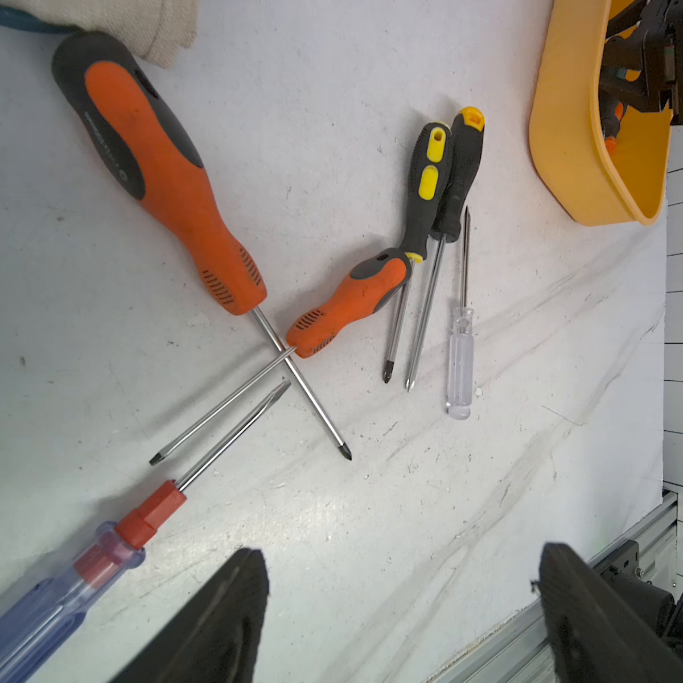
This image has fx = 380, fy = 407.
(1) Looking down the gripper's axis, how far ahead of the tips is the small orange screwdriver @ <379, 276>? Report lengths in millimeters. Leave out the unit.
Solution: 139
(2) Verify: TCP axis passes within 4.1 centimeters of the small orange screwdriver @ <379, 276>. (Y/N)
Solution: Y
